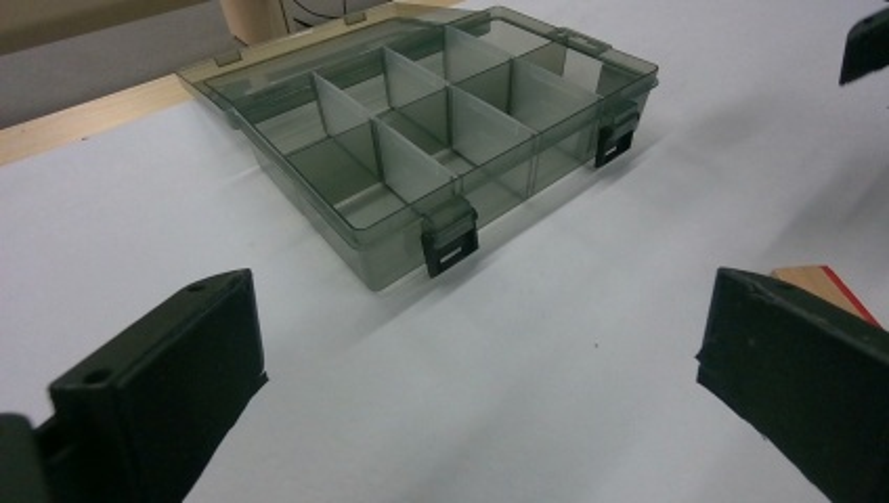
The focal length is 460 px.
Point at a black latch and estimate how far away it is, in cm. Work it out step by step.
Pixel: (449, 237)
Edge pixels: (423, 250), (477, 214)
Size in pixels = √((477 − 423)² + (250 − 214)²) = 65 px
Real size ≈ 2.8 cm
Distance = focal length × real size ÷ size in pixels = 460 × 2.8 ÷ 65 = 19.8 cm
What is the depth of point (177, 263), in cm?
21.8
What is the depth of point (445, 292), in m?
0.203
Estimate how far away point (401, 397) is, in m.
0.170
